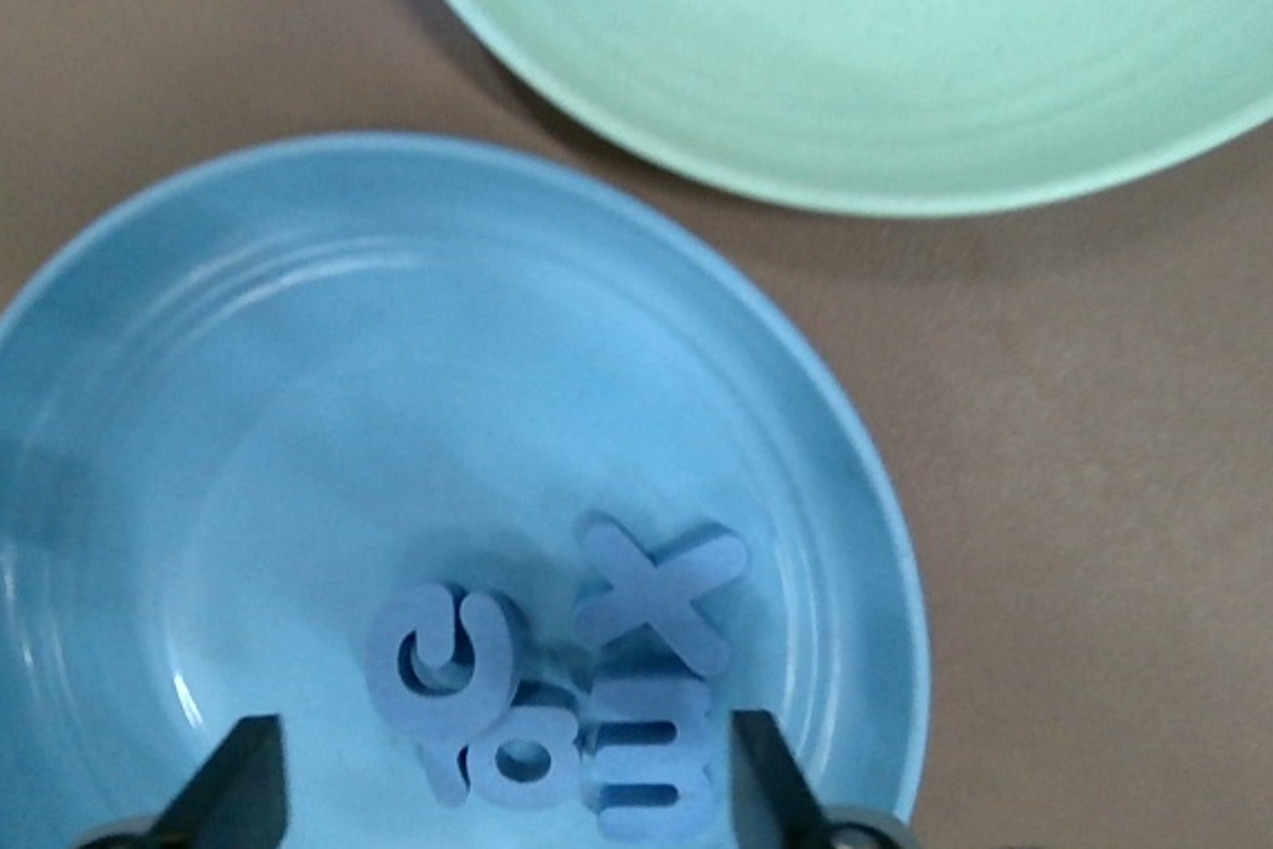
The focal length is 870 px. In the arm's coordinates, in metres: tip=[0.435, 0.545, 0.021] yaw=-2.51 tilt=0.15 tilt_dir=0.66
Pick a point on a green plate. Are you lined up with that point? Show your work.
Green plate: at (859, 47)
Where the gripper would land: (516, 713)
Error right in the image ≈ 0.065 m
Error up in the image ≈ 0.126 m
Image right, in the arm's axes = (cos(yaw), sin(yaw)) = (cos(-2.51), sin(-2.51)) = (-0.807, -0.590)
Image up, in the arm's axes = (-sin(yaw), cos(yaw)) = (0.590, -0.807)
Move = error right * image right + error up * image up = 0.065 * (-0.807, -0.590) + 0.126 * (0.590, -0.807) = (0.022, -0.140) m
Goal = tip + move = (0.435, 0.545) + (0.022, -0.140) = (0.457, 0.405) m
Length of the move = sqrt(0.022^2 + (-0.140)^2) = 0.142 m
Lined up (within 0.02 m)? 0.142 >= 0.02, so no
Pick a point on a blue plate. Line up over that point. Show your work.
Blue plate: at (344, 371)
Where the gripper would land: (516, 713)
Error right in the image ≈ -0.036 m
Error up in the image ≈ 0.068 m
Image right, in the arm's axes = (cos(yaw), sin(yaw)) = (cos(-2.51), sin(-2.51)) = (-0.807, -0.590)
Image up, in the arm's axes = (-sin(yaw), cos(yaw)) = (0.590, -0.807)
Move = error right * image right + error up * image up = -0.036 * (-0.807, -0.590) + 0.068 * (0.590, -0.807) = (0.069, -0.034) m
Goal = tip + move = (0.435, 0.545) + (0.069, -0.034) = (0.504, 0.511) m
Length of the move = sqrt(0.069^2 + (-0.034)^2) = 0.077 m
Already lined up (within 0.02 m)? 0.077 >= 0.02, so no
